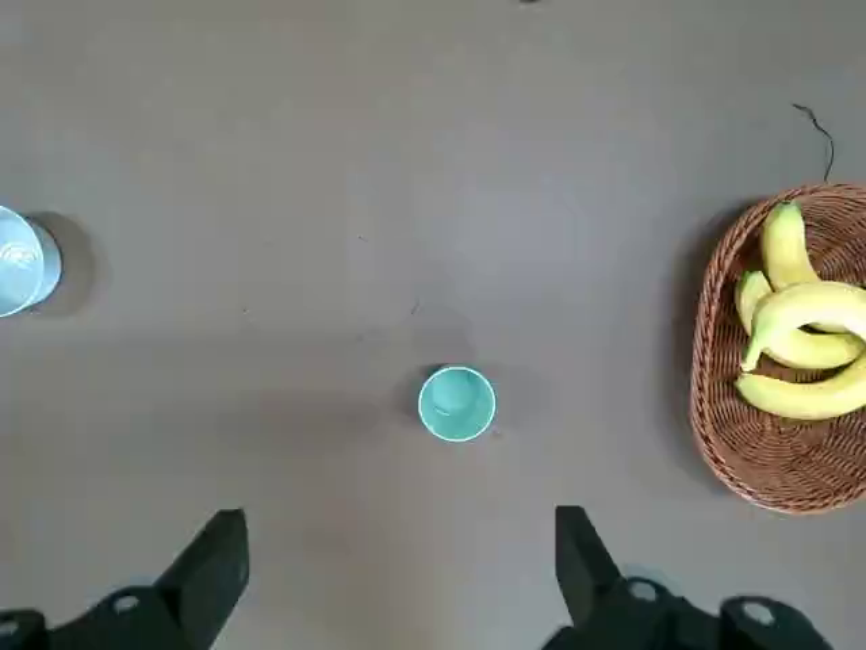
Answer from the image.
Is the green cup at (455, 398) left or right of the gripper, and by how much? About 30 millimeters to the right.
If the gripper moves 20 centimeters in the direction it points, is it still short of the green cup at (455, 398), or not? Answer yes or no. yes
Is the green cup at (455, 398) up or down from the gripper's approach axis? It's down.
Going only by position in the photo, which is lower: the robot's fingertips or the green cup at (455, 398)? The robot's fingertips are lower in the photo.
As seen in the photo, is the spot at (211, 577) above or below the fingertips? In the photo, the spot at (211, 577) is below the fingertips.
